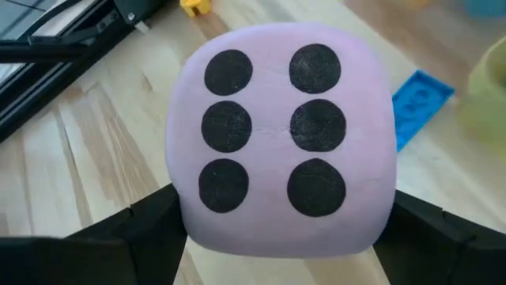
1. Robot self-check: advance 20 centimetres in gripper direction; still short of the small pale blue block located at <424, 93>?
no
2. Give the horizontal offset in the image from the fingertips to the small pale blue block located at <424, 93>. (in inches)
right: 4.9 inches
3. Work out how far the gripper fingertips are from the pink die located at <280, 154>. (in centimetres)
3.3 centimetres
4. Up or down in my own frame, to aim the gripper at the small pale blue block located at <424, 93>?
up
